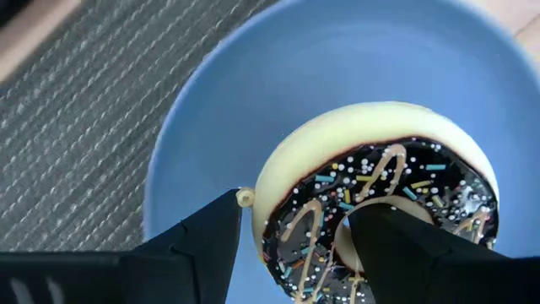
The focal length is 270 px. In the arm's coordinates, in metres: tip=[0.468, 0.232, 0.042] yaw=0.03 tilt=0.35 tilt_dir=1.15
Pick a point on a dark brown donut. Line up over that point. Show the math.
Dark brown donut: at (379, 194)
Where the gripper would land: (297, 202)
Gap right in the picture ≈ 0.020 m
Gap up in the picture ≈ 0.007 m
Picture right, in the arm's axes = (cos(yaw), sin(yaw)) = (cos(0.03), sin(0.03)) = (1.000, 0.030)
Picture up, in the arm's axes = (-sin(yaw), cos(yaw)) = (-0.030, 1.000)
Move = gap right · picture right + gap up · picture up = 0.020 · (1.000, 0.030) + 0.007 · (-0.030, 1.000) = (0.020, 0.008) m
New position = tip + move = (0.468, 0.232) + (0.020, 0.008) = (0.488, 0.240) m
Distance to move = √(0.020² + 0.008²) = 0.022 m
Already lined up (within 0.02 m)? 0.022 ≥ 0.02, so no
